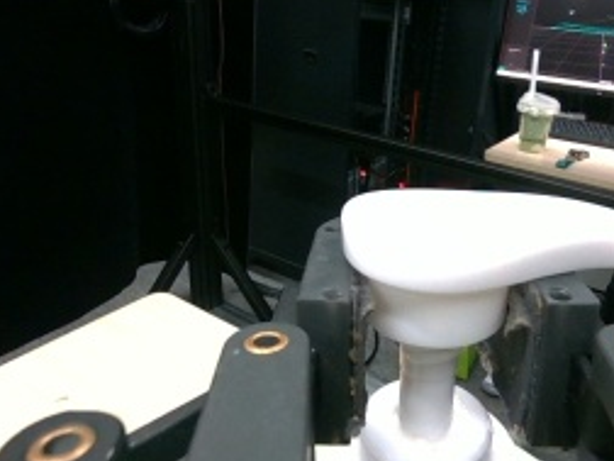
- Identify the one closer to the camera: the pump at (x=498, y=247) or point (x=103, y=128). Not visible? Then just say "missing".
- The pump at (x=498, y=247) is closer.
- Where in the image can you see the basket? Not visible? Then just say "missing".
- missing
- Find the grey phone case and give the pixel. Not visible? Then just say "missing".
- missing
